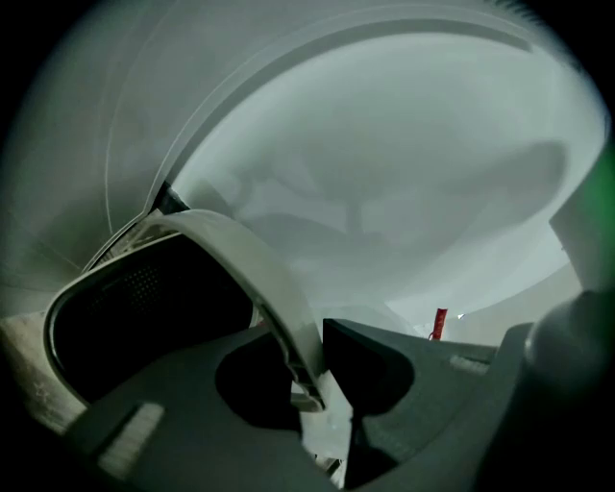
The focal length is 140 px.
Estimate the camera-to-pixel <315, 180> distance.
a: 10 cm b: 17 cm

b

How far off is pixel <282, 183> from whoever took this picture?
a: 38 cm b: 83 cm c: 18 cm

c

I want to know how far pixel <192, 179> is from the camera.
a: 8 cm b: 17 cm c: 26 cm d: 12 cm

b

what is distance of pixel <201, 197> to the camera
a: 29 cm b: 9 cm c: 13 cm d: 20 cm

d

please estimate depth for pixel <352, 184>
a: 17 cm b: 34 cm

a

